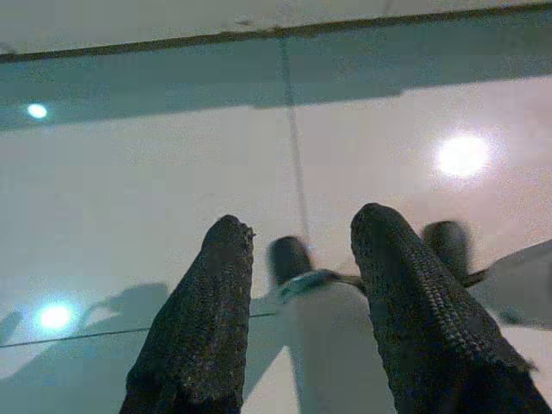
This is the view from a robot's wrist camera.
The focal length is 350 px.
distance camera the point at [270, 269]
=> 62.6 centimetres
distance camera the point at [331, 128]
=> 64.0 centimetres
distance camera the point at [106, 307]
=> 61.8 centimetres
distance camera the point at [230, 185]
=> 63.4 centimetres
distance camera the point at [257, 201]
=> 63.3 centimetres
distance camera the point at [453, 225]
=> 61.8 centimetres
